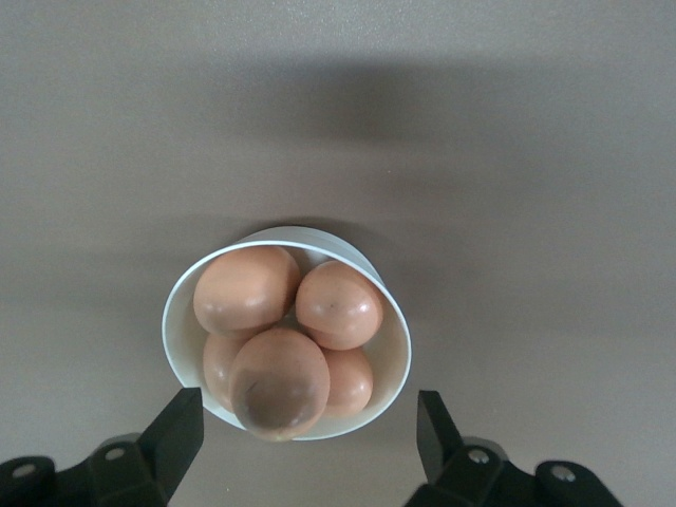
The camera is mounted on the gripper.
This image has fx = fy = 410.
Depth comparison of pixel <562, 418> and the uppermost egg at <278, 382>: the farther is pixel <562, 418>.
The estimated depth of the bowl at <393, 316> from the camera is 7.6 in.
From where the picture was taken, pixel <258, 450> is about 11.6 in away.
